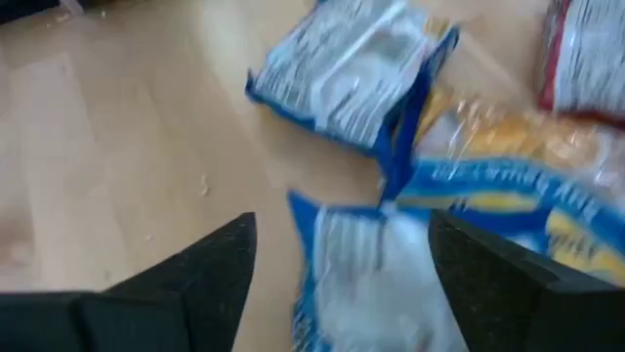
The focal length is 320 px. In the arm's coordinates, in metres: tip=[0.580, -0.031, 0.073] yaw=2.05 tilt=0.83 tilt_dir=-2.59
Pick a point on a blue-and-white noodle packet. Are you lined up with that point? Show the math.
Blue-and-white noodle packet: pixel (337, 82)
Where the gripper would land, going straight down: (343, 270)
Gap right in the image ≈ 0.000 m
Gap up in the image ≈ 0.096 m
Image right, in the arm's axes = (cos(yaw), sin(yaw)) = (cos(2.05), sin(2.05)) = (-0.461, 0.887)
Image up, in the arm's axes = (-sin(yaw), cos(yaw)) = (-0.887, -0.461)
Move = gap right * image right + gap up * image up = 0.000 * (-0.461, 0.887) + 0.096 * (-0.887, -0.461) = (-0.085, -0.044) m
Target = tip + move = (0.580, -0.031) + (-0.085, -0.044) = (0.495, -0.075) m
Distance to move = sqrt((-0.085)^2 + (-0.044)^2) = 0.096 m
Lined up (within 0.02 m)? 0.096 >= 0.02, so no
